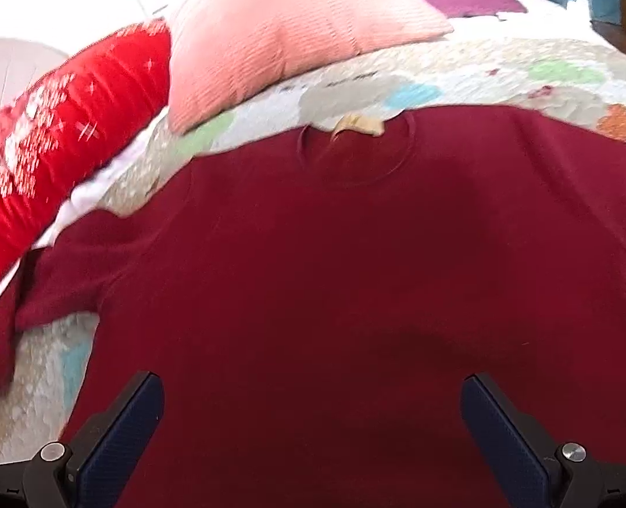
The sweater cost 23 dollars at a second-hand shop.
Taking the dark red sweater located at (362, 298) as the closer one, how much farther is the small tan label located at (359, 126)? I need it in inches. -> 4.4 inches
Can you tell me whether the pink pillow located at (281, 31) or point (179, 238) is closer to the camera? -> Point (179, 238)
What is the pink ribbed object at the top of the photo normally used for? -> It is a pillow, normally used for resting the head or leaning on.
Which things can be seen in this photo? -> A dark red sweater, a shiny red cushion, a pink pillow and a multicoloured bed cover are in view, along with the gripper's two fingers.
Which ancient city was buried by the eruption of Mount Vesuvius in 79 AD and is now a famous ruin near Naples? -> Pompeii
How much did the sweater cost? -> The sweater cost 23 dollars.
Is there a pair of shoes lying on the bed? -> No, there are no shoes to be seen on the bed.
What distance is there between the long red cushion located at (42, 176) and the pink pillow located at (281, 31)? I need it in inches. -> 15.3 inches
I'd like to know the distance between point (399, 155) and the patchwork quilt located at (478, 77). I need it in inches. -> 6.7 inches
